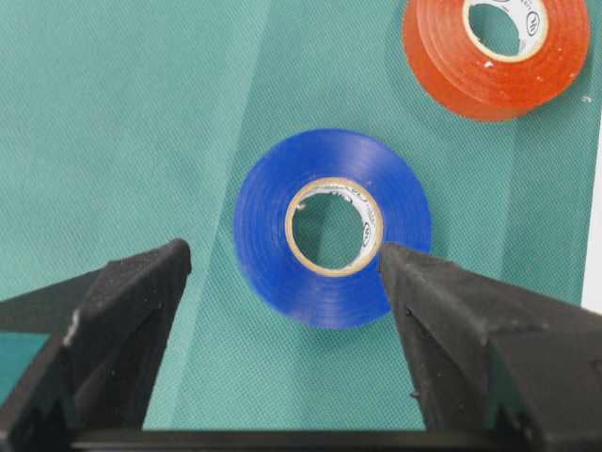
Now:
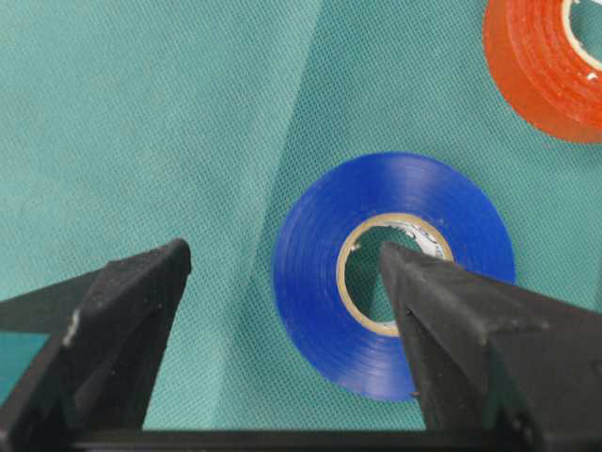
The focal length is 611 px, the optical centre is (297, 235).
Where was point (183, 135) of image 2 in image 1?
[156, 121]
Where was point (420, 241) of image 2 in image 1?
[354, 201]
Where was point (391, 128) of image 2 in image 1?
[329, 112]
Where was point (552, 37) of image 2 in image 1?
[454, 34]
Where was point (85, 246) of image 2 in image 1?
[76, 215]
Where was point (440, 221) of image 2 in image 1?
[369, 183]
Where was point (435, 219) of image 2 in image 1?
[365, 182]
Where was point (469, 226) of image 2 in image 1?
[393, 186]
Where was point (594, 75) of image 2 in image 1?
[490, 63]
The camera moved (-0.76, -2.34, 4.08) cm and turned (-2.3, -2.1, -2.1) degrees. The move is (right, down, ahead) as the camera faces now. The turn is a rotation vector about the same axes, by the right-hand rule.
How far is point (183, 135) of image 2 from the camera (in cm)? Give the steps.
Same point in image 1: (156, 121)
Lens distortion: small
Corrected for the turn = (156, 121) rotated by (2.3, 2.1, 2.1) degrees = (183, 92)
Disparity in y = 92 - 135 = -43 px
Pixels from centre = 92 - 235 = -143 px
Depth = (focal length * move down - pixels from centre * move ahead) / disparity = (611 * (-2.34) - (-143) * 4.08) / (-43) = (-1429.74 - (-583.44)) / (-43) = -846.3 / (-43) = 19.7 cm
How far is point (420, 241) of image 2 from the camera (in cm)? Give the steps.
Same point in image 1: (354, 201)
Lens distortion: small
Corrected for the turn = (354, 201) rotated by (2.3, 2.1, 2.1) degrees = (379, 179)
Disparity in y = 179 - 241 = -62 px
Pixels from centre = 179 - 235 = -56 px
Depth = (focal length * move down - pixels from centre * move ahead) / disparity = (611 * (-2.34) - (-56) * 4.08) / (-62) = (-1429.74 - (-228.48)) / (-62) = -1201.26 / (-62) = 19.4 cm
